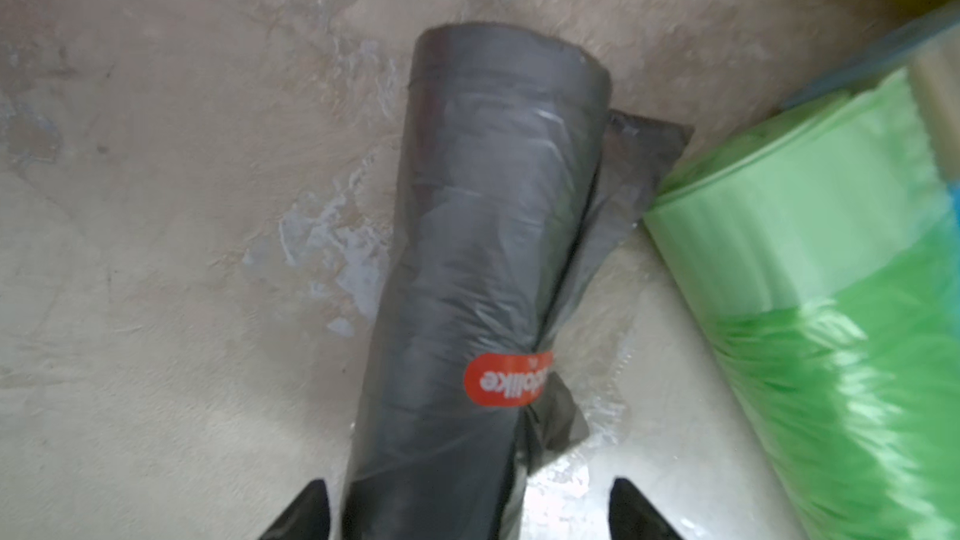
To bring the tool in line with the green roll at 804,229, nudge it right.
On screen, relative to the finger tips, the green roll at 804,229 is higher.
